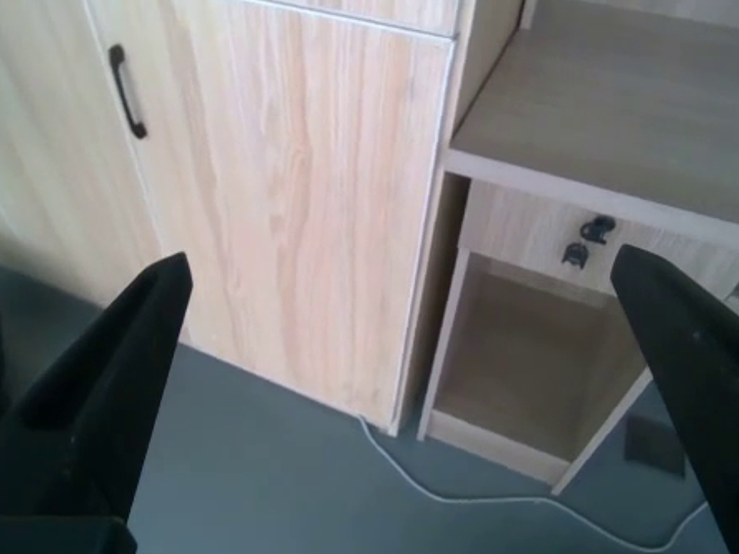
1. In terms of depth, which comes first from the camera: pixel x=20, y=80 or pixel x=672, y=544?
Pixel x=20, y=80.
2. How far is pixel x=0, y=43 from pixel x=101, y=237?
34.4 cm.
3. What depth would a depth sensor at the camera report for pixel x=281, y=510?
98.2 cm.
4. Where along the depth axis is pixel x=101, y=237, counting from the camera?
97.3 cm.
